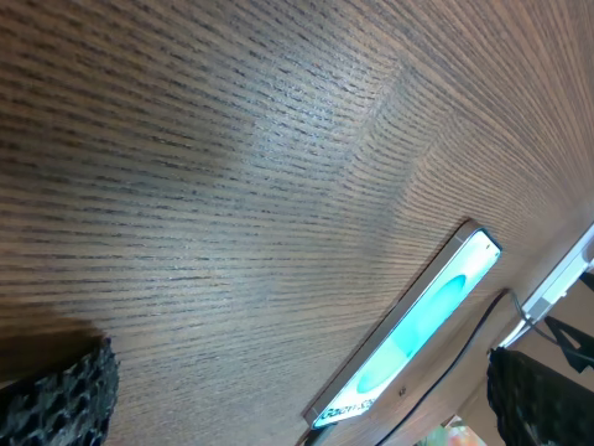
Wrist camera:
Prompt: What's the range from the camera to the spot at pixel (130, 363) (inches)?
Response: Somewhere near 4.2 inches.

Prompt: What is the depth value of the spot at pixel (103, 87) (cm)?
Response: I'd say 6.5 centimetres.

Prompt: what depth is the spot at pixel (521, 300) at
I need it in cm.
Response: Close to 49.5 centimetres.

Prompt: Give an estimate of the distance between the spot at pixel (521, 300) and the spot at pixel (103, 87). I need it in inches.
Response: Around 21.5 inches.

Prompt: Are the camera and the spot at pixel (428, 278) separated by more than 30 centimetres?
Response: No

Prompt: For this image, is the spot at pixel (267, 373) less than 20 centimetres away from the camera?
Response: Yes

